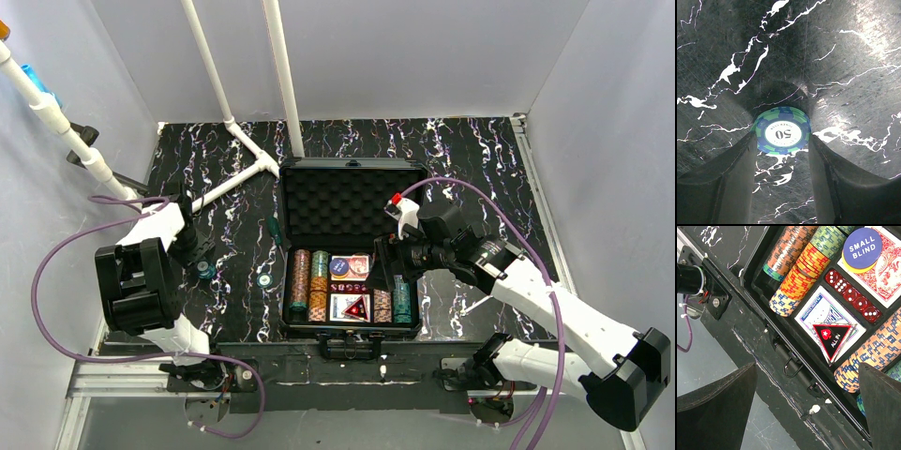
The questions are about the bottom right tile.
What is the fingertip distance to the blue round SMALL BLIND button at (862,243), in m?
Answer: approx. 0.178 metres
